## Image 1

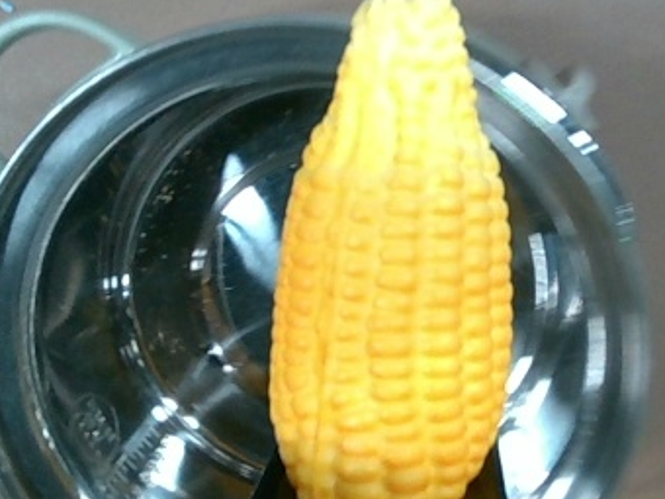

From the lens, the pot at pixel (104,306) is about 337mm away.
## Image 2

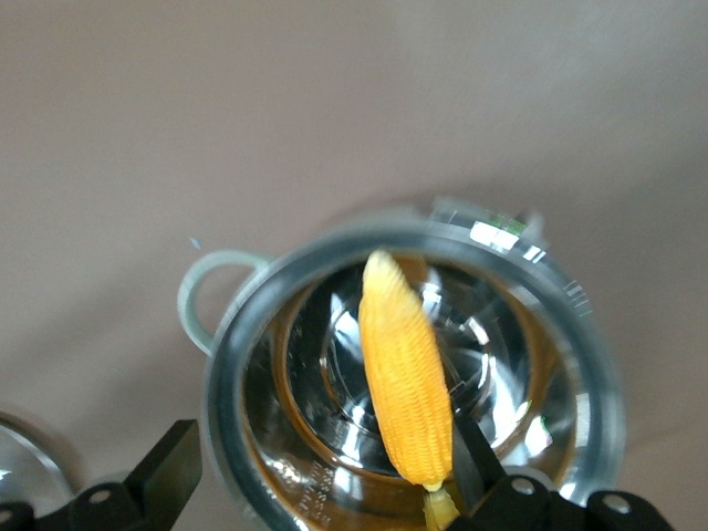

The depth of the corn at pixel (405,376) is 246mm.
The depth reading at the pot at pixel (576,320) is 225mm.
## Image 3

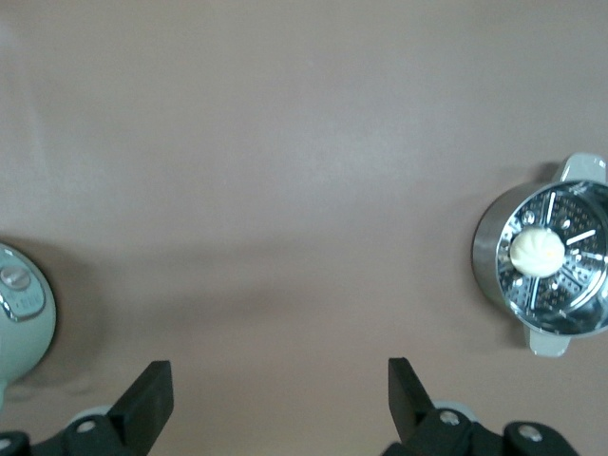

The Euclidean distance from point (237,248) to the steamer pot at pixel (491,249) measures 399mm.
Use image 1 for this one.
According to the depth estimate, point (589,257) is 248mm from the camera.
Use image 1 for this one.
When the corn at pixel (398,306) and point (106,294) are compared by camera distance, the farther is point (106,294).
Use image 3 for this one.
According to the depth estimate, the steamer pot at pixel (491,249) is 557mm from the camera.
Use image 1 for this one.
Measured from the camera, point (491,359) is 144mm away.
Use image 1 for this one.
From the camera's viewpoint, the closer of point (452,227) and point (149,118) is point (452,227).
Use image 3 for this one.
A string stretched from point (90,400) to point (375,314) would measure 515mm.
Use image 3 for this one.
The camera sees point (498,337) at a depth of 623mm.
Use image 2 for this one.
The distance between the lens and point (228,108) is 353mm.
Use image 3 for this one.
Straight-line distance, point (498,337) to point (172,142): 634mm.
